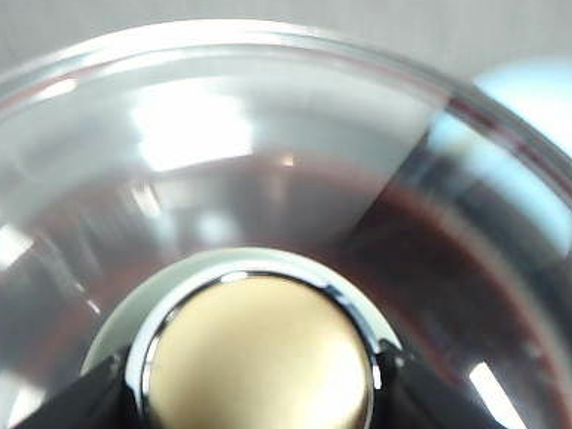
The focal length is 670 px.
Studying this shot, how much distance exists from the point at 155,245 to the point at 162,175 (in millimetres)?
19

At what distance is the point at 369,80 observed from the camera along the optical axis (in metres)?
0.19

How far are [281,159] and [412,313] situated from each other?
5.5cm

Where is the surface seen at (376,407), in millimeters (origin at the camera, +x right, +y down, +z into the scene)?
(16, 34, 118)

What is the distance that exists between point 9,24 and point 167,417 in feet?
1.32

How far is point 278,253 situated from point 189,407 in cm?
3.1

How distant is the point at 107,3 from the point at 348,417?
16.09 inches

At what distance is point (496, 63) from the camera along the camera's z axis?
0.45 meters

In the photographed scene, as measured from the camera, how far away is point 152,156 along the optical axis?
184mm

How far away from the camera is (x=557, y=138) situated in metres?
0.43

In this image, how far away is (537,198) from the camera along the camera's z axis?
178mm

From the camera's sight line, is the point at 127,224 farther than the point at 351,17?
No

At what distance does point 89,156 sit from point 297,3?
31.5 cm

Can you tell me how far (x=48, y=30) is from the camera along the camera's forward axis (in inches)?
17.12

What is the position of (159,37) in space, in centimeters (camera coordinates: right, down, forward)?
(-3.5, -4.9, 18.8)

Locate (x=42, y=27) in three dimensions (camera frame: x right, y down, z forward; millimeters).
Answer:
(-158, -122, 435)

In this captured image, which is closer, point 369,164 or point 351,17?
point 369,164

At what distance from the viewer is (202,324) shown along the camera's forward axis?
0.350 ft

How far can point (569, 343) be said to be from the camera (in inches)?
6.83

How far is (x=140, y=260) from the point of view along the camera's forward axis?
0.599 ft
